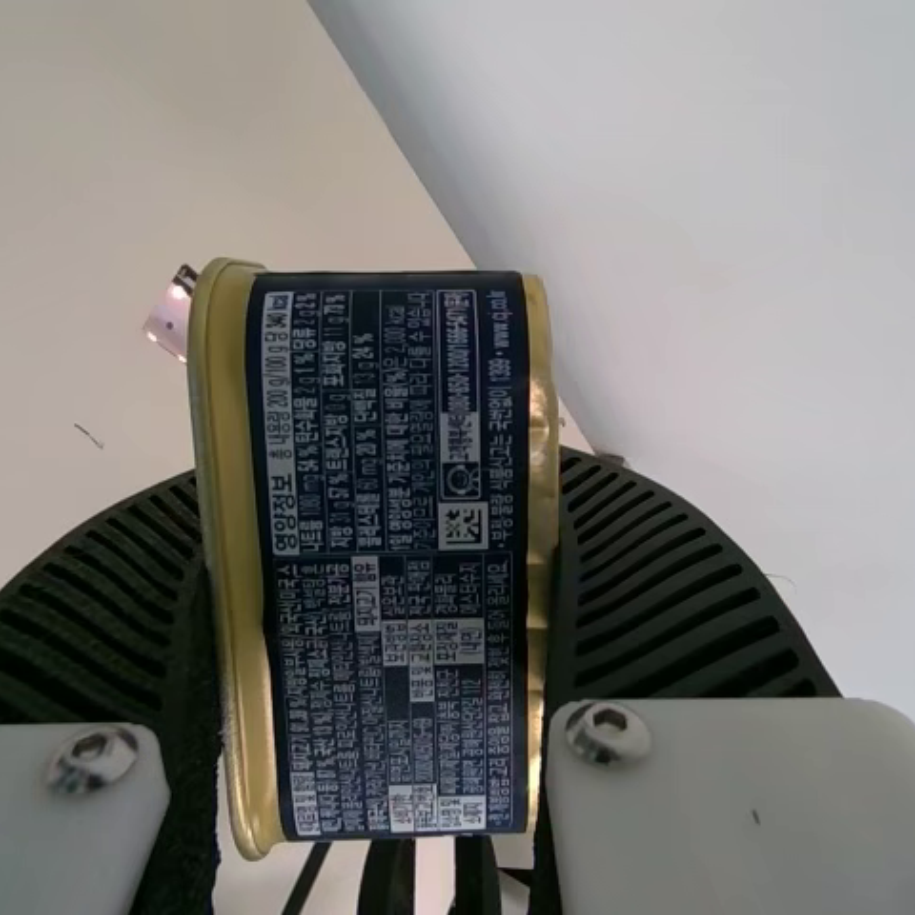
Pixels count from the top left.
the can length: 8.1 centimeters
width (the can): 4.7 centimeters
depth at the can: 10.1 centimeters
